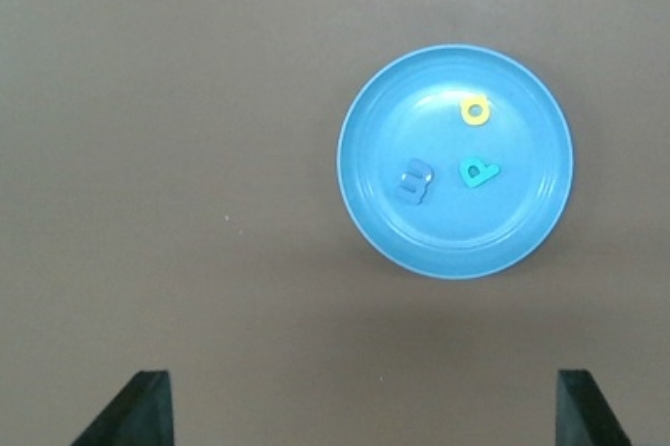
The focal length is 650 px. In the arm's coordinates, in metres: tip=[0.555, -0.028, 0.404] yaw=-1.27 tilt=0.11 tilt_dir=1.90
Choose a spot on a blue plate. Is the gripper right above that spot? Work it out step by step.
Blue plate: pixel (457, 160)
Going straight down, the gripper lands at: (447, 167)
Offset right in the picture ≈ 0.008 m
Offset up in the picture ≈ 0.006 m
Picture right, in the arm's axes = (cos(yaw), sin(yaw)) = (cos(-1.27), sin(-1.27)) = (0.296, -0.955)
Picture up, in the arm's axes = (-sin(yaw), cos(yaw)) = (0.955, 0.296)
Move = offset right × picture right + offset up × picture up = 0.008 × (0.296, -0.955) + 0.006 × (0.955, 0.296) = (0.008, -0.006) m
Goal = tip + move = (0.555, -0.028) + (0.008, -0.006) = (0.563, -0.034) m
Distance to move = √(0.008² + (-0.006)²) = 0.010 m
Lined up (within 0.02 m)? 0.010 < 0.02, so yes
